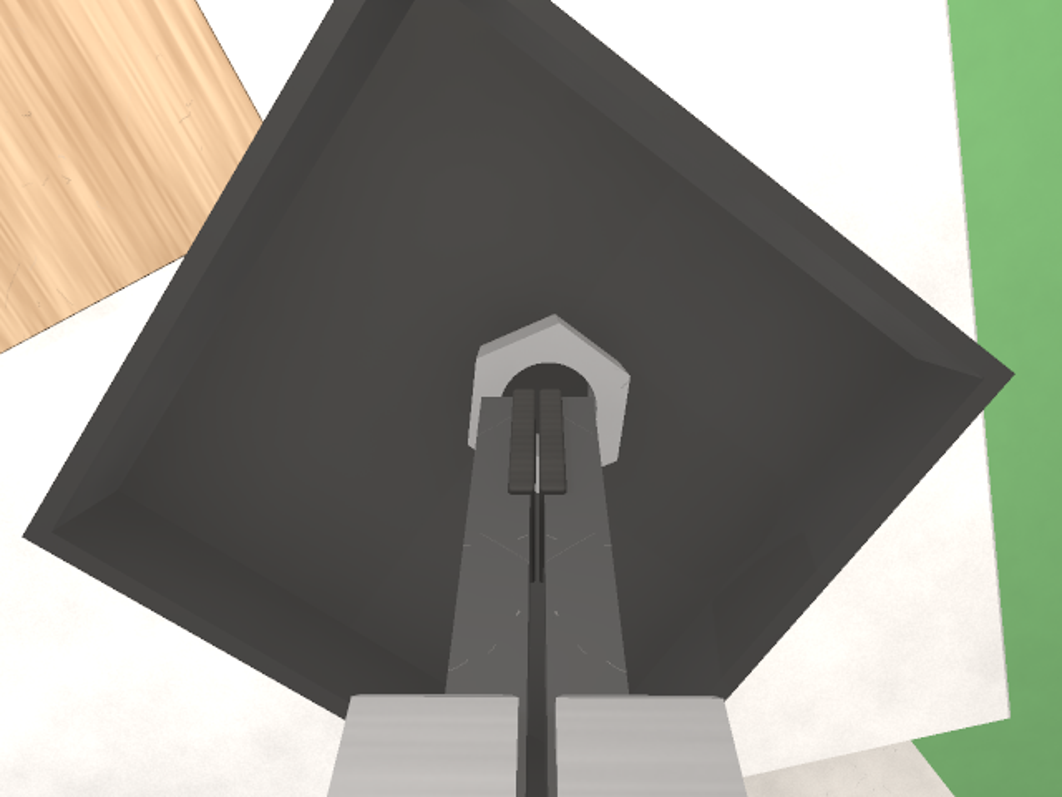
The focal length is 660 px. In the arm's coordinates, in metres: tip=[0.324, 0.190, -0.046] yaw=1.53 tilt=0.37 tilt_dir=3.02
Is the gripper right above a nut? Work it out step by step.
Nut: pixel (556, 349)
Where the gripper would land: (533, 402)
Error right in the picture: about 0.005 m
Error up in the picture: about 0.018 m
Picture right, in the arm's axes = (cos(yaw), sin(yaw)) = (cos(1.53), sin(1.53)) = (0.041, 0.999)
Picture up, in the arm's axes = (-sin(yaw), cos(yaw)) = (-0.999, 0.041)
Move = error right * picture right + error up * picture up = 0.005 * (0.041, 0.999) + 0.018 * (-0.999, 0.041) = (-0.018, 0.006) m
Target = tip + move = (0.324, 0.190) + (-0.018, 0.006) = (0.306, 0.196) m
Length of the move = sqrt((-0.018)^2 + 0.006^2) = 0.019 m
Lined up (within 0.02 m)? 0.019 < 0.02, so yes
